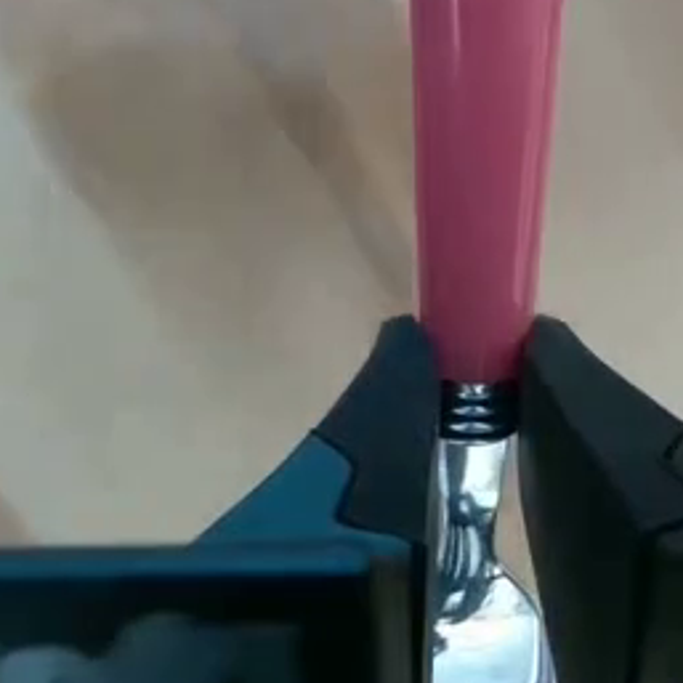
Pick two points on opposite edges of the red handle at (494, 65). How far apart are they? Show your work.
Physical size ~ 1.5 cm
Edges: (415, 65), (554, 65)
Size in pixels = 554 - 415 = 139 px
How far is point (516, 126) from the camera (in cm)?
9.3
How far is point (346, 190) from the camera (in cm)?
14.1
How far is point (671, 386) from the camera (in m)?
0.152
